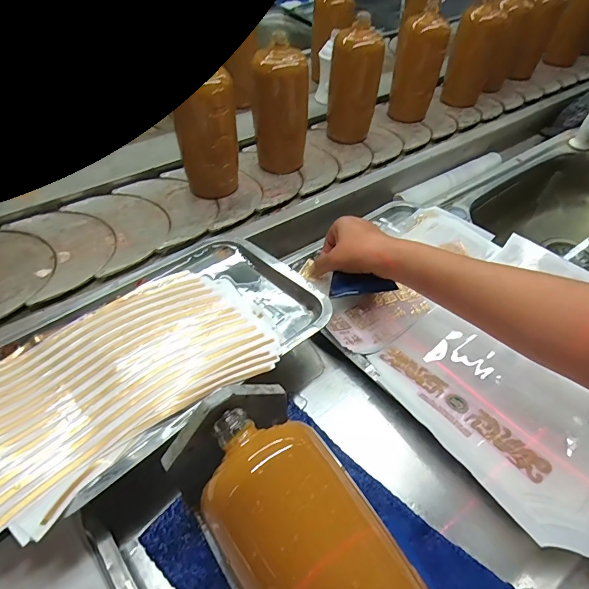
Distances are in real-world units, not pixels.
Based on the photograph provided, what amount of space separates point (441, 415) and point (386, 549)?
6.47 inches

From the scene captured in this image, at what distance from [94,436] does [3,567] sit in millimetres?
99

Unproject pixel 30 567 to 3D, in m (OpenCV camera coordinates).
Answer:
(-0.189, 0.196, 0.281)

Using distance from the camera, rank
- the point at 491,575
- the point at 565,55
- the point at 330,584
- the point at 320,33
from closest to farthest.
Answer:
the point at 330,584, the point at 491,575, the point at 320,33, the point at 565,55

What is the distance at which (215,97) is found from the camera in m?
0.51

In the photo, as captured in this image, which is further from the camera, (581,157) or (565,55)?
(565,55)

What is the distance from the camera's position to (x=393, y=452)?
35.6cm

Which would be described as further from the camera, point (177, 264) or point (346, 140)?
point (346, 140)

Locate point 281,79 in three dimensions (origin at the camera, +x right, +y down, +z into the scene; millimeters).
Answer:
(-18, -305, 555)

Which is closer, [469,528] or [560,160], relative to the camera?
[469,528]

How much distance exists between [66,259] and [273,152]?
0.35 m

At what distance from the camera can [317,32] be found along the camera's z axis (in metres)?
0.89

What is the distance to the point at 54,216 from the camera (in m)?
0.56

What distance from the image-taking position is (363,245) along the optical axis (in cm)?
41.2

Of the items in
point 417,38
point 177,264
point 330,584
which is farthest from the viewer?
point 417,38

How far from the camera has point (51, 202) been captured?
57.3 cm

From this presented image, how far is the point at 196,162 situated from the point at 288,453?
0.46 meters

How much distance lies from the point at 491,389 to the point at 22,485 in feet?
1.33

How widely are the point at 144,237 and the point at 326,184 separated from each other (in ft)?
0.94

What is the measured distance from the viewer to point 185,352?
37.0cm

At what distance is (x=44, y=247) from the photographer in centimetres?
51.2

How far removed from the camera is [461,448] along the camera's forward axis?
1.097 feet

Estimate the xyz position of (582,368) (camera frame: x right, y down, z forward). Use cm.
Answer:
(22.1, 5.7, 29.9)
